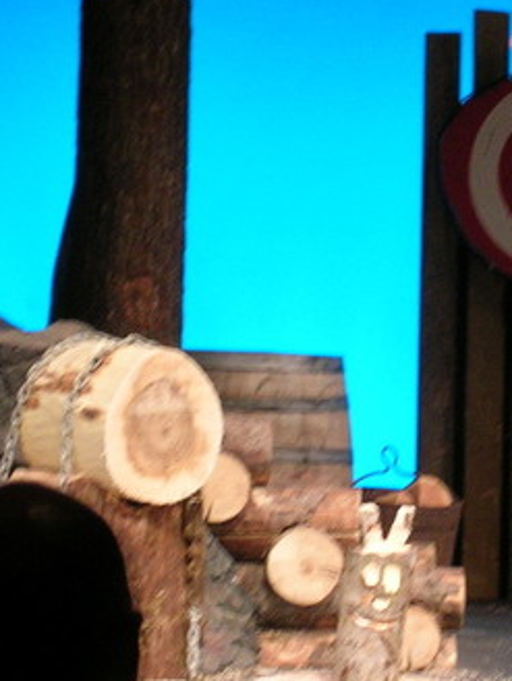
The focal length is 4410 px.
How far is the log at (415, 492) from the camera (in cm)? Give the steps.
Endpoints: (371, 492), (455, 501)
Actual span ~ 23.3 cm
Span in the image = sqrt((455 - 371)**2 + (501 - 492)**2) = 84 px
Distance from the camera = focal length * actual span / span in the image = 4410 * 23.3 / 84 = 1223.2 cm
